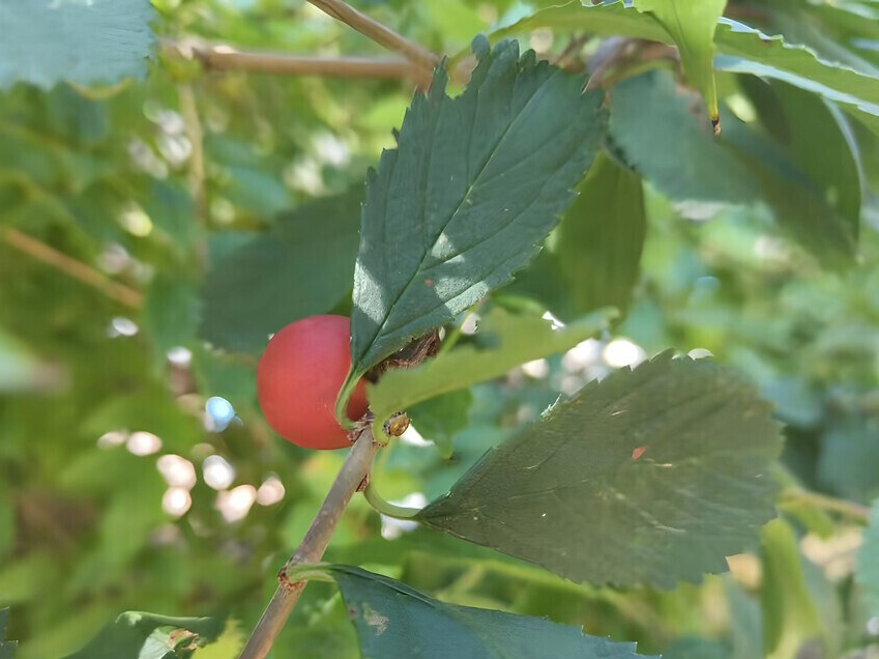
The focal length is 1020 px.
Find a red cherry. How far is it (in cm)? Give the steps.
Position in the image: (309, 381)
Edges: (308, 447), (311, 316)
Size in pixels = √((311 - 308)² + (447 - 316)²) = 131 px
True size ≈ 1.3 cm
Distance from the camera = focal length × true size / size in pixels = 1020 × 1.3 / 131 = 10.1 cm
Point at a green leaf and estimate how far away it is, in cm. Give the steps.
Position in the image: (625, 480)
Edges: (415, 518), (778, 438)
Size in pixels = √((778 - 415)² + (518 - 438)²) = 372 px
True size ≈ 3.6 cm
Distance from the camera = focal length × true size / size in pixels = 1020 × 3.6 / 372 = 9.9 cm
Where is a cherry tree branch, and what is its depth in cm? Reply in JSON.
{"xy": [22, 244], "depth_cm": 22.2}
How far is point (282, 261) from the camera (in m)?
0.15
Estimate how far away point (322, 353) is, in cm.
10.5
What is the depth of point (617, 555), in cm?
10.1
